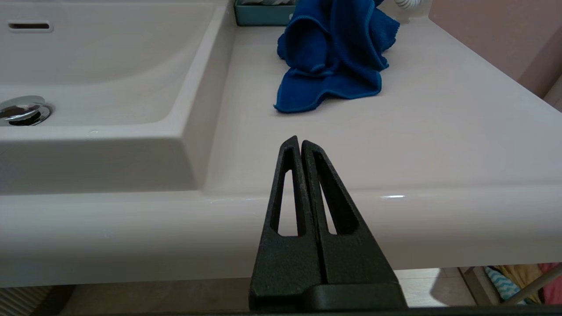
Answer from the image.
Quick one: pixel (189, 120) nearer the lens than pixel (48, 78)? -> Yep
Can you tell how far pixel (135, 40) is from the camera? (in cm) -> 43.3
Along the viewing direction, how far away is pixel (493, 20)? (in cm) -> 51.9
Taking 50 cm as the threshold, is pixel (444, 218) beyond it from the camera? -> Nope
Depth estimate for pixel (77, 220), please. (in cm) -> 20.7
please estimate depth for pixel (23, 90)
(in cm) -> 44.5
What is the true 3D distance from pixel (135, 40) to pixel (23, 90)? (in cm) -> 19.8
